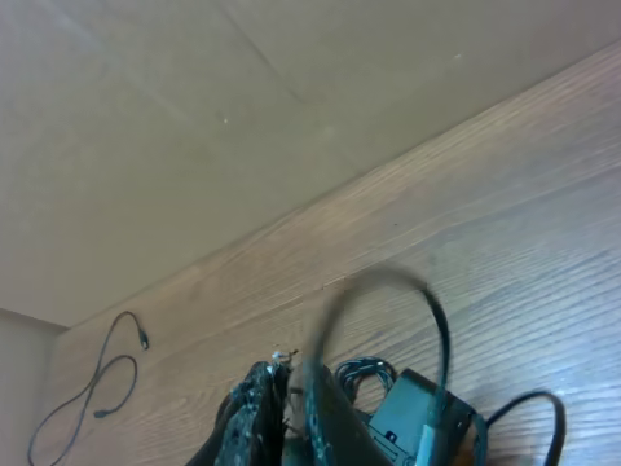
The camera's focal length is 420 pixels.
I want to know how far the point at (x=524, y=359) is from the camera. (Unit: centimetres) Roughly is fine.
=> 45 centimetres
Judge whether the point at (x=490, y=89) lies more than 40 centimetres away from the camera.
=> yes
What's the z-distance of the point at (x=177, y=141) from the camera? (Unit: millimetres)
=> 578 millimetres
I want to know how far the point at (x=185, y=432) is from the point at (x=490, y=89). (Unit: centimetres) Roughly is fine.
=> 69 centimetres
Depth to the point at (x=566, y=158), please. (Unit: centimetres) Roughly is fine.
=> 51 centimetres
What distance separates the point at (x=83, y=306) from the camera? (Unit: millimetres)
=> 921 millimetres
